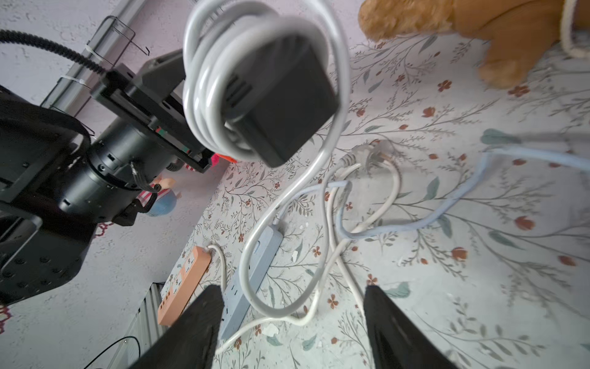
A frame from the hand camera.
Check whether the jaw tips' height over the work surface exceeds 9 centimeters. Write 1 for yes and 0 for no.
1

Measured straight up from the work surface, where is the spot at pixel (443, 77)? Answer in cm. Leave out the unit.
0.0

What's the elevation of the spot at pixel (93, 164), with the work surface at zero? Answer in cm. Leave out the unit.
25.7

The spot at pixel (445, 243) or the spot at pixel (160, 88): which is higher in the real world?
spot at pixel (160, 88)

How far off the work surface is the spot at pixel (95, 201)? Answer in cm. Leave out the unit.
24.2

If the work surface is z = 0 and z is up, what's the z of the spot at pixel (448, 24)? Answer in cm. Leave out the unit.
4.1

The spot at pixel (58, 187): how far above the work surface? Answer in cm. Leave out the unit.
26.8

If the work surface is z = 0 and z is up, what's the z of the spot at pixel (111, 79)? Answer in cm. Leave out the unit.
27.3

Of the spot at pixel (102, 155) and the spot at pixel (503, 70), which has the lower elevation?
spot at pixel (503, 70)

